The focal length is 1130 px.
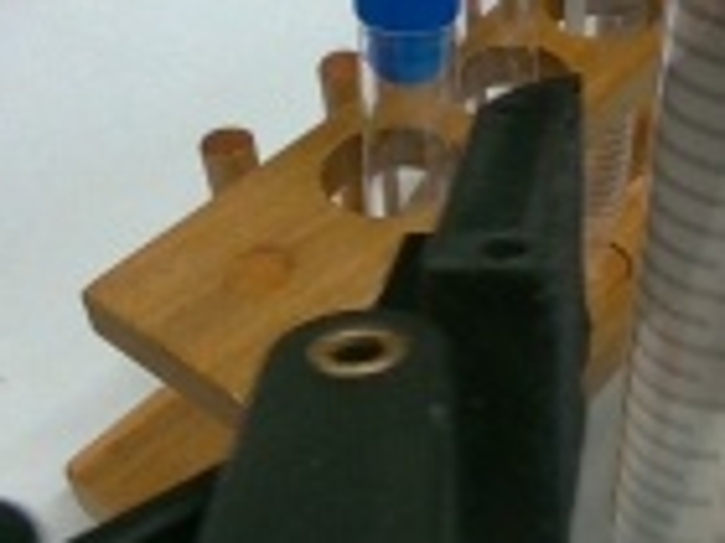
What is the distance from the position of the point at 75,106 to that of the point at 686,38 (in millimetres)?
275

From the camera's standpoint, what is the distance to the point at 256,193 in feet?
0.597

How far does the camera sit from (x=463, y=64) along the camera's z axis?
176 millimetres

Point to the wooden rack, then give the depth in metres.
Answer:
[302, 266], 0.170 metres

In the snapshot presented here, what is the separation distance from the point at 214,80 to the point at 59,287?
0.084 metres

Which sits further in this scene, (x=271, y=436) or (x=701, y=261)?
(x=701, y=261)

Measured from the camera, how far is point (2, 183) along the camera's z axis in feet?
1.053

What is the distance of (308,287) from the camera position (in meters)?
0.167

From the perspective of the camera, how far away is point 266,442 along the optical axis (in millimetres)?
67

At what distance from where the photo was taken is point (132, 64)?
35.5 centimetres

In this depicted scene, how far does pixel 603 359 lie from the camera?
0.248 metres

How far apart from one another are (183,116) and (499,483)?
0.267m

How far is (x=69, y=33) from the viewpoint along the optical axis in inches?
14.51

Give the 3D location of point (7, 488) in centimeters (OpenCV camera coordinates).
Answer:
(-6.9, 4.3, 25.5)

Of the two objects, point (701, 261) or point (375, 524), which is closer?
point (375, 524)

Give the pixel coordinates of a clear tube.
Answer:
[717, 214]

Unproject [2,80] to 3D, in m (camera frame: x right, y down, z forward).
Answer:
(-0.102, -0.057, 0.354)
